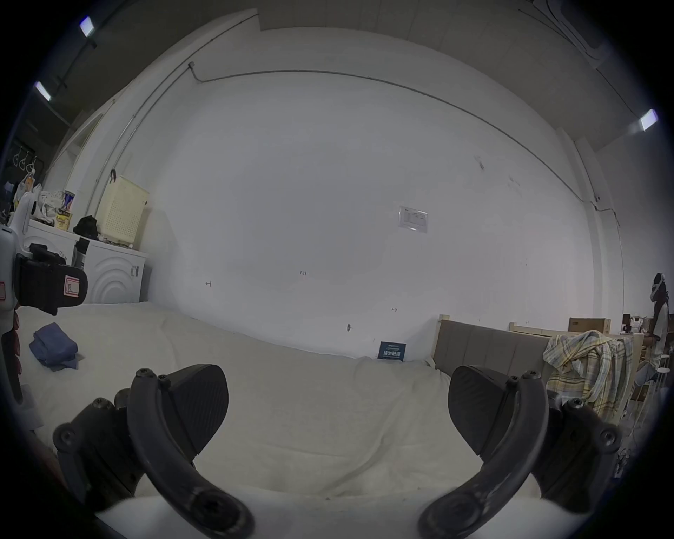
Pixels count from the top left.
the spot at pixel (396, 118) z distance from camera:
142.2 cm
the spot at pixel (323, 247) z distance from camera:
125.0 cm
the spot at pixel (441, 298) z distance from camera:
125.0 cm
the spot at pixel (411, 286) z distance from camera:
125.0 cm
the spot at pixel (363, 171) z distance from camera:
133.0 cm
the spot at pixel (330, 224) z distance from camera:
127.1 cm
